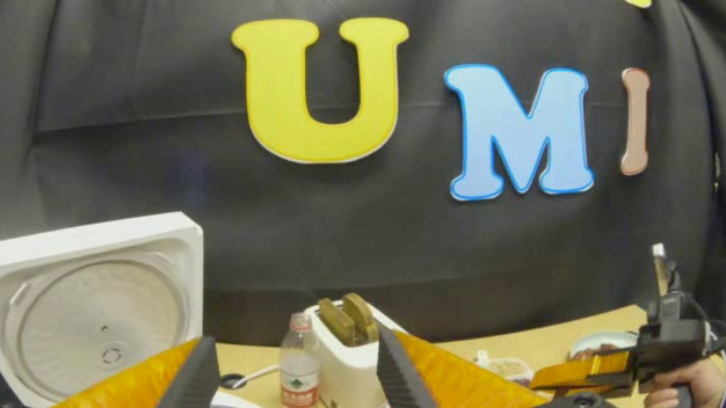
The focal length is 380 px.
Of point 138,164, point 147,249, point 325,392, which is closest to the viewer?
point 147,249

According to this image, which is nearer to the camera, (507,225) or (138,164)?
(138,164)

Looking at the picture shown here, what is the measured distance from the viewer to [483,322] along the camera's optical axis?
849 mm

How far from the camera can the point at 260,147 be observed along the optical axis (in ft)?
2.35

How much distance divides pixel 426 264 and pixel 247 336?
46.0 centimetres

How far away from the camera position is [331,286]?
79.0 centimetres

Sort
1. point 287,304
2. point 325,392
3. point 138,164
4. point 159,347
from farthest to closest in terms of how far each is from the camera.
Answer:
point 287,304 → point 138,164 → point 325,392 → point 159,347

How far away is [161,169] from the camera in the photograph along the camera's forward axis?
27.34 inches

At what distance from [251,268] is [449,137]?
1.740 feet

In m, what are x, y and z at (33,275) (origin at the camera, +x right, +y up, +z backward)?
(-0.248, -0.070, -0.195)

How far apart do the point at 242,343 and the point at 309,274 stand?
0.28 metres

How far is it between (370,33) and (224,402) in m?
0.79

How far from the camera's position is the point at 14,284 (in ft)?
0.59

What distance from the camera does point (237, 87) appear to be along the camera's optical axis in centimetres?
68.8

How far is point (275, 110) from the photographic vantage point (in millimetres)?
705

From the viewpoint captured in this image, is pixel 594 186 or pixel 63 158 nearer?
pixel 63 158

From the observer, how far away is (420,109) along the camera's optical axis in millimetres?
745

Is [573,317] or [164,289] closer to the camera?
[164,289]

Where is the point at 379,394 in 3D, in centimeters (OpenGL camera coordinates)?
(4.1, -34.8, -52.5)

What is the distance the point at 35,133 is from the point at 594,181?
4.586 feet

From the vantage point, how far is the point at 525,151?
2.572ft

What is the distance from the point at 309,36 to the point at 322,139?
9.82 inches

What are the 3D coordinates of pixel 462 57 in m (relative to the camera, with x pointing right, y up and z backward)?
(0.232, 0.358, -0.740)
